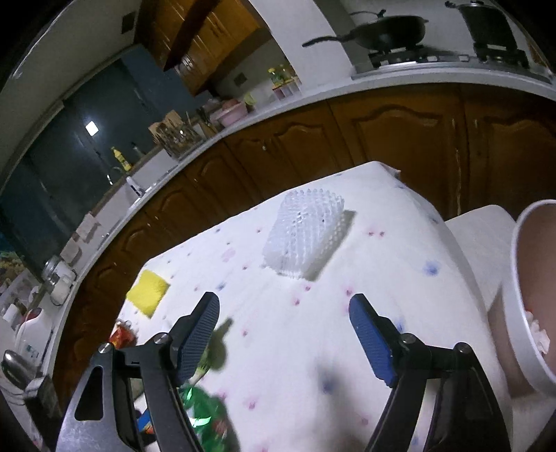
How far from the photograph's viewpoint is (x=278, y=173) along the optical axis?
1.175 metres

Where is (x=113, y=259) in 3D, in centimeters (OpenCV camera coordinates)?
(-105.9, 13.4, 102.4)

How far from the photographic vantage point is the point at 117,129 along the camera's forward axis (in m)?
1.287

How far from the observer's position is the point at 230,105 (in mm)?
1598

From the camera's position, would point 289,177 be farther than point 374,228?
Yes

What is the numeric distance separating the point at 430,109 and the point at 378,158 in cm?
28.2

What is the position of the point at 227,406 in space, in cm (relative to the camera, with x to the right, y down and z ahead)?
(-5.4, 16.6, 15.8)

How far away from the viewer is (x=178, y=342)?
0.072m

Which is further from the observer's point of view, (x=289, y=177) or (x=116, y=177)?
(x=116, y=177)

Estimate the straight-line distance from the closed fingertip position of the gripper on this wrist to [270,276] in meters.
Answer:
0.136

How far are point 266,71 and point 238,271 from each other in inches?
61.81

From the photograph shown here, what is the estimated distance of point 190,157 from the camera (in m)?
1.209

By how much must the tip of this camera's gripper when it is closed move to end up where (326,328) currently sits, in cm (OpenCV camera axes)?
(3.9, 4.5, 5.0)

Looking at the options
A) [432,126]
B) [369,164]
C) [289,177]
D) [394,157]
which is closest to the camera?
[369,164]

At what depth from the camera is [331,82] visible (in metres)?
0.776

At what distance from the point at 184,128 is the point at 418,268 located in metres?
1.775

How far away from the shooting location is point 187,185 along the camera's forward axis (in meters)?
1.247

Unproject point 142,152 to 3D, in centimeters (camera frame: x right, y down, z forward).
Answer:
(-120.0, -74.3, 144.4)

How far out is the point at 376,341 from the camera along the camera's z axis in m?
0.078

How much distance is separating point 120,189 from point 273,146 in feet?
4.355

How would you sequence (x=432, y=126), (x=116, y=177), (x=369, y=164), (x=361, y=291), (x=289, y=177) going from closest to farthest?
(x=361, y=291) → (x=369, y=164) → (x=432, y=126) → (x=289, y=177) → (x=116, y=177)

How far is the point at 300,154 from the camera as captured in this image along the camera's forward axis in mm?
937

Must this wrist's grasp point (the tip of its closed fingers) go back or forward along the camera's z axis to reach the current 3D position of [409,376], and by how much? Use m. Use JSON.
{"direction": "back", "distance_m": 0.076}

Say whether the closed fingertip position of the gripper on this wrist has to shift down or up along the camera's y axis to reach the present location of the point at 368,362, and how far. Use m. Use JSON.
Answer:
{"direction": "down", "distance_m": 0.061}

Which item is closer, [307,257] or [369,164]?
[307,257]

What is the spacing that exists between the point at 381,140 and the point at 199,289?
0.676 meters

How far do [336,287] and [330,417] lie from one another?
12.6 centimetres
